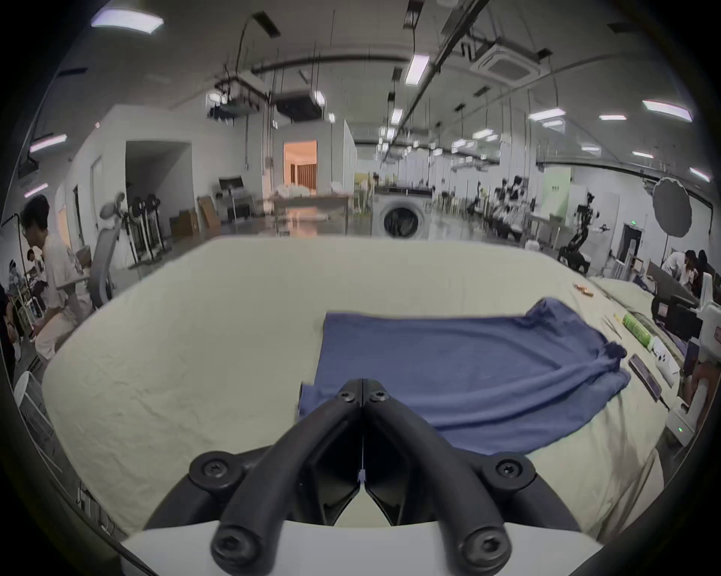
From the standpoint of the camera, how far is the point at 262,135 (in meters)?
4.852

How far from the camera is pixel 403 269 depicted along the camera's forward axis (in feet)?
2.143

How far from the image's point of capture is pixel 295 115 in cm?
465.2

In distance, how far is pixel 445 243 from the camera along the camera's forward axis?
3.221ft

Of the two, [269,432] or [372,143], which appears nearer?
[269,432]

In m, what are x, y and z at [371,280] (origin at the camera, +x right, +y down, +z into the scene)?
(0.028, -0.021, 0.578)

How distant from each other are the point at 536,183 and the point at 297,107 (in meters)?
7.602

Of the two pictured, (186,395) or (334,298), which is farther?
(334,298)

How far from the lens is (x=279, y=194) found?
1852mm

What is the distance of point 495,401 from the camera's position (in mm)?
239

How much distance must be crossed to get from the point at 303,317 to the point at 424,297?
28.5 cm

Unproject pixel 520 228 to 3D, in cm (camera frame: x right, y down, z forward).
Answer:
(363.3, -136.0, 386.2)

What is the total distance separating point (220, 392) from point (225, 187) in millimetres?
6036

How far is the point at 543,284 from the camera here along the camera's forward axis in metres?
0.596

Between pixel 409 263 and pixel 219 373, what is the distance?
2.065ft

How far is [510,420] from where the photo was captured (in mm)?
205

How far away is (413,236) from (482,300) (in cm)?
171.4

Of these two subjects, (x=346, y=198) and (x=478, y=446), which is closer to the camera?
(x=478, y=446)

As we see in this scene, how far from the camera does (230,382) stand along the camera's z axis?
25.5 cm

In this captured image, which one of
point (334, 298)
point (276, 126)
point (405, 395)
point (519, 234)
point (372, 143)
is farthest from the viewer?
point (372, 143)

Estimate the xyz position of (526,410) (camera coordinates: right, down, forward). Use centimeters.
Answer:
(24.1, 17.8, 21.3)

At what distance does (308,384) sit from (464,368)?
23.9 centimetres

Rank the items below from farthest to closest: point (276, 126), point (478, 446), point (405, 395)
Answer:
point (276, 126)
point (405, 395)
point (478, 446)
